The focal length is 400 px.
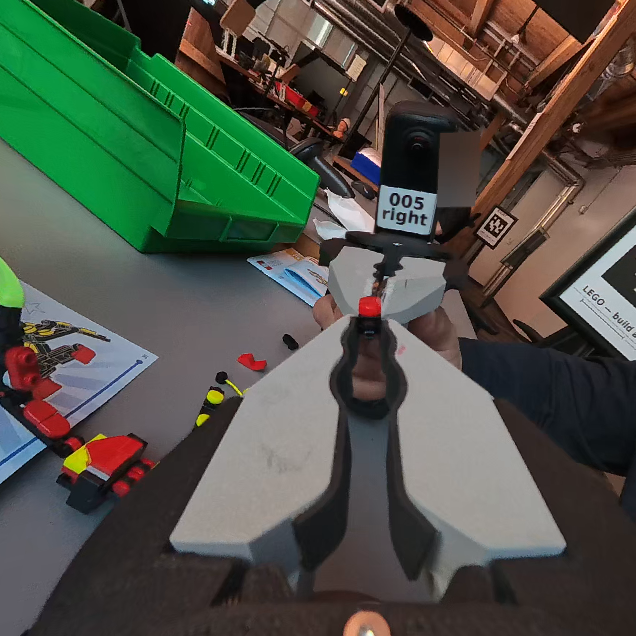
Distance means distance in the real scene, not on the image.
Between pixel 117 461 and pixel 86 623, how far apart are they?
0.332ft

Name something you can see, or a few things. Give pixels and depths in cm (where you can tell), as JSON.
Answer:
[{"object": "black pin", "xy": [289, 340]}, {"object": "grey table", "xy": [183, 295], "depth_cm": 31.2}, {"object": "green bin", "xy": [101, 114], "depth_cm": 31.2}]

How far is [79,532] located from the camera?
0.470ft

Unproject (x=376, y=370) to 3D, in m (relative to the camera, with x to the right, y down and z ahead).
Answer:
(0.040, 0.036, 0.255)

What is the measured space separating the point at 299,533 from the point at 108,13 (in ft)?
12.110

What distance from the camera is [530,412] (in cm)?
36.1

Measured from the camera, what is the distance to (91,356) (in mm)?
216

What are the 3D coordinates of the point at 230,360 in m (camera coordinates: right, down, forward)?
(-0.055, 0.031, 0.274)

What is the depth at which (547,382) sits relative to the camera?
0.366m

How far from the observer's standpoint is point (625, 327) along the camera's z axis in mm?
641

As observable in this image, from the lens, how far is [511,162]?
343.0cm

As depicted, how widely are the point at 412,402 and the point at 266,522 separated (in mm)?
42

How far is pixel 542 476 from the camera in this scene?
0.221 feet

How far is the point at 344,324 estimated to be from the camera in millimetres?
125
